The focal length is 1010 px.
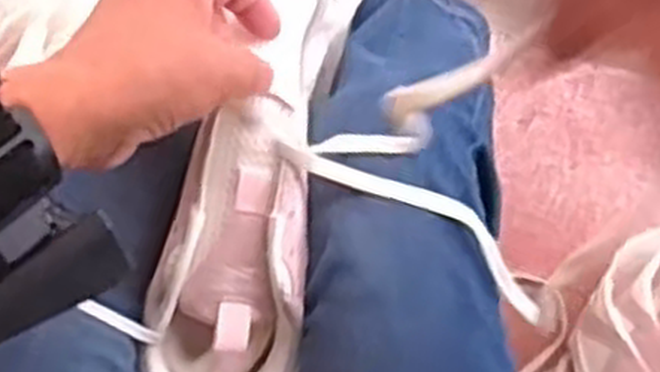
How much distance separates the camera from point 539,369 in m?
0.902

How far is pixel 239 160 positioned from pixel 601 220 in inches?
21.42

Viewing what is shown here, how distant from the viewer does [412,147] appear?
1.572ft

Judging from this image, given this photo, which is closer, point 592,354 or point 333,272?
point 333,272

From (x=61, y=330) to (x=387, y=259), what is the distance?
15.1cm

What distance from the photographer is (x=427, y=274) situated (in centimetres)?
46.7

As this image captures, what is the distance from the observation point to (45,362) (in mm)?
447

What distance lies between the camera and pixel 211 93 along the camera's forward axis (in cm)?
38.8

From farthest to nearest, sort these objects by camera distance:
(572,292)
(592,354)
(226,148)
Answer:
(572,292)
(592,354)
(226,148)

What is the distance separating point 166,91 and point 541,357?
62.2cm

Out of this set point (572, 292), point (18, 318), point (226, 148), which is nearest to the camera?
point (18, 318)

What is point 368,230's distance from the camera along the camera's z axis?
47.0cm

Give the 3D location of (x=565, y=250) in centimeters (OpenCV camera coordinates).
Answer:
(21.0, 5.8, 92.5)

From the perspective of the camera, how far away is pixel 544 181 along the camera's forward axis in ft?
3.066

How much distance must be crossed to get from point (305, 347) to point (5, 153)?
20.7 centimetres

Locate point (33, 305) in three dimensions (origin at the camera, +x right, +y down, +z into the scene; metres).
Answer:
(-0.105, 0.043, 0.353)

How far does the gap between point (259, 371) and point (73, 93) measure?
20.5cm

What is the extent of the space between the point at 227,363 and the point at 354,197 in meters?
0.102

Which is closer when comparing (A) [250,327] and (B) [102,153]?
(B) [102,153]

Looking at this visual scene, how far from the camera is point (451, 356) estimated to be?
1.528 ft

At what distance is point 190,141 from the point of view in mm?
465

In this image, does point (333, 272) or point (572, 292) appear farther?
point (572, 292)

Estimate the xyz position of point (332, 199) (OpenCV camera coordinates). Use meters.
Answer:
(0.001, 0.006, 0.480)
